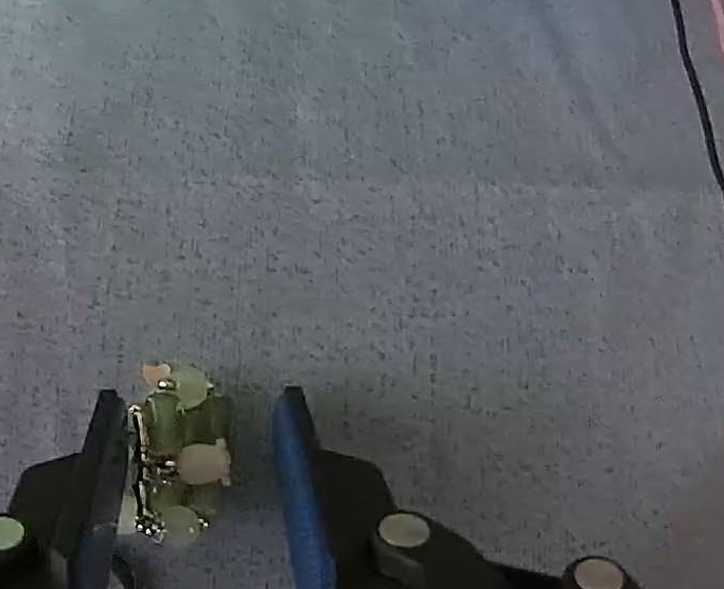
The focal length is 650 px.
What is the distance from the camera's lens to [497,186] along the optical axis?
0.153 metres

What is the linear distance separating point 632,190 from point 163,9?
0.434ft

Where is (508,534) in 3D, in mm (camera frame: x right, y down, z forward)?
(34, 51, 133)

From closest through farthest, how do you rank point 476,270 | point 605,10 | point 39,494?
1. point 39,494
2. point 476,270
3. point 605,10

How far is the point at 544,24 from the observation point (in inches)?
6.63

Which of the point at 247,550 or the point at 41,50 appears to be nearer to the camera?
the point at 247,550

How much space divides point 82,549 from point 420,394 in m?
0.084

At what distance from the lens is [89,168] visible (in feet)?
0.467

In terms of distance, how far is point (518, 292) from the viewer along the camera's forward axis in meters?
0.147

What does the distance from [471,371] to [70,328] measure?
0.088 m

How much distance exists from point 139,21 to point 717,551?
0.662ft

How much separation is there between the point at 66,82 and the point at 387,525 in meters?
0.134

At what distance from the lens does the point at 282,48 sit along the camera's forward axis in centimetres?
15.7

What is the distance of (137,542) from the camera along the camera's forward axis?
123mm

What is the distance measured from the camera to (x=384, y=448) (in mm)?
135

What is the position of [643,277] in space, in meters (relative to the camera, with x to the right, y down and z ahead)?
(0.071, -0.003, 0.152)

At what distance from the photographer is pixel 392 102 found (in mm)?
156

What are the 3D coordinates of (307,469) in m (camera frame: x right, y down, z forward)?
(-0.007, 0.025, 0.091)

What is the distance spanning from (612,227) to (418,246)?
0.051 meters

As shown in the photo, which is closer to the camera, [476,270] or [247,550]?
[247,550]

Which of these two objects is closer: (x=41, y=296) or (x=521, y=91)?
(x=41, y=296)

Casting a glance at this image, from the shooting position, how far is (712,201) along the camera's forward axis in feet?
0.526

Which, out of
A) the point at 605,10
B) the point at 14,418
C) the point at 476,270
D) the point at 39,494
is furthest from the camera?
the point at 605,10
